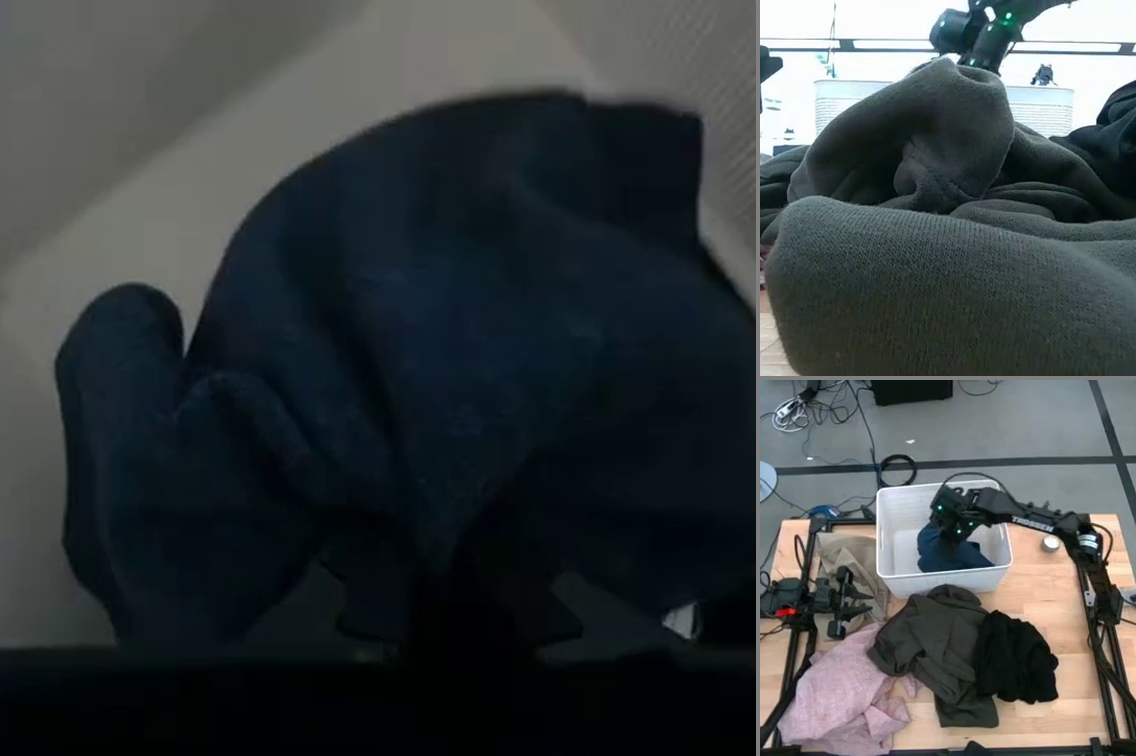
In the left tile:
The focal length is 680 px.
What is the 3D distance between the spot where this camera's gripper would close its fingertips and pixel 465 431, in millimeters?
20

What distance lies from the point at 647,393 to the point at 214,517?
71 mm

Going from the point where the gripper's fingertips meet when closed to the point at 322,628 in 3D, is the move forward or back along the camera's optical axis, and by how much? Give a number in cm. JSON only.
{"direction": "back", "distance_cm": 5.1}

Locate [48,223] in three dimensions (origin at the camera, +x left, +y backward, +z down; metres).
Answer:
(0.133, -0.270, -0.062)

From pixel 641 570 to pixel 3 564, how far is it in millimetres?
169

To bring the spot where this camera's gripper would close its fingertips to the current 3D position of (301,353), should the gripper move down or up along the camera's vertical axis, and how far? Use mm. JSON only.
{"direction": "up", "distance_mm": 23}

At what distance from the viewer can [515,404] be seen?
96mm

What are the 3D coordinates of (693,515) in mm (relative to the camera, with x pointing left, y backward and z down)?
(-51, -111, 22)

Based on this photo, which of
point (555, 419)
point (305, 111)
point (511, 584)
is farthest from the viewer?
point (305, 111)

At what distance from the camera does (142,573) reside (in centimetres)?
11.3

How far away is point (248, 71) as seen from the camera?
0.881 ft

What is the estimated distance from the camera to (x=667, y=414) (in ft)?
0.35

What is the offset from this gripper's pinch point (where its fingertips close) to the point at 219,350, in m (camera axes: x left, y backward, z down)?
(0.035, -0.010, -0.024)

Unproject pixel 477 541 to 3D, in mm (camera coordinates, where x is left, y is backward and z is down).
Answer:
(-11, -79, 19)

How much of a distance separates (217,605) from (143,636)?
0.01 metres

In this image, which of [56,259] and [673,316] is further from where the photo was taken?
[56,259]

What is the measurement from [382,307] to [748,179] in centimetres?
19.5

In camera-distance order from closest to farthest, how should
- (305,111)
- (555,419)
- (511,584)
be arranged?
(511,584), (555,419), (305,111)

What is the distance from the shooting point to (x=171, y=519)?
0.364 feet

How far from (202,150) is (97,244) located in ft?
0.19

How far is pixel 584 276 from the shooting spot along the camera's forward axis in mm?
108

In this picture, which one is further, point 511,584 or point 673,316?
point 673,316

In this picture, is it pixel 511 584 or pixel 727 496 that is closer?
pixel 511 584

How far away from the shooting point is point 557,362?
9.9cm

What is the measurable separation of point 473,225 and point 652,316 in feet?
0.10

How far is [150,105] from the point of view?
0.25m

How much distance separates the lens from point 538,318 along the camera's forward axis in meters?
0.10
